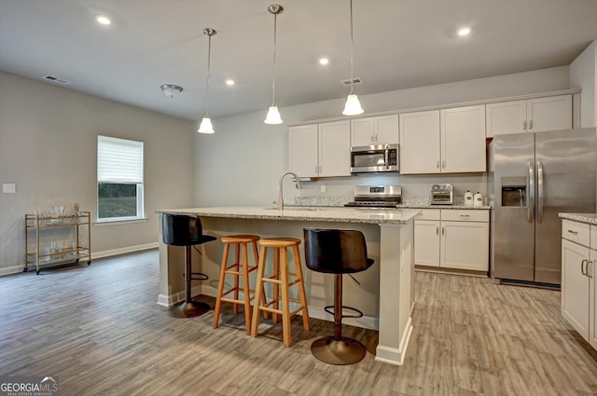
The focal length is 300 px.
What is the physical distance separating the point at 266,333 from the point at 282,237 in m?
0.78

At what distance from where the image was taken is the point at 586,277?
2.02m

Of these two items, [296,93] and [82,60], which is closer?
[82,60]

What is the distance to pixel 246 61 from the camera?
3719mm

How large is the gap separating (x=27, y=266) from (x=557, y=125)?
7198 mm

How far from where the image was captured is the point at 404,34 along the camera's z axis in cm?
308

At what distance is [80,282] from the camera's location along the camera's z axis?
366 cm

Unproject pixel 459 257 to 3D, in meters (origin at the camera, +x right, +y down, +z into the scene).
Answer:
(2.11, 0.78, 3.94)

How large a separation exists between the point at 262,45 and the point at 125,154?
3605mm

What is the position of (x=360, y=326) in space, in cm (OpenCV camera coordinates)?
(50, 104, 243)

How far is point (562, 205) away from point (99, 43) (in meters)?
5.33

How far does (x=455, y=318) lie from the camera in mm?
2625

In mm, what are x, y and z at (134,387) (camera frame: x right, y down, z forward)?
(-920, 1064, 1685)

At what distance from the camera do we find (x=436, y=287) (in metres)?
3.51

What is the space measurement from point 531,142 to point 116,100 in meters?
6.10

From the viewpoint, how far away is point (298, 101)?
17.4ft

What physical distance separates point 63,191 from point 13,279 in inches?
54.1

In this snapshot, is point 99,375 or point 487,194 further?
point 487,194

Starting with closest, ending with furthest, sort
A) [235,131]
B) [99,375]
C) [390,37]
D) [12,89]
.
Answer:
[99,375]
[390,37]
[12,89]
[235,131]

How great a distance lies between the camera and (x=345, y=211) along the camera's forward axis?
2.58m

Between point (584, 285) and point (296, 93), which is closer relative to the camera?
point (584, 285)

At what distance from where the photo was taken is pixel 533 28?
2.97m

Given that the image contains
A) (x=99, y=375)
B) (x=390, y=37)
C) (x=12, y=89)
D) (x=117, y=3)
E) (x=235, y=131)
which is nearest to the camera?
(x=99, y=375)
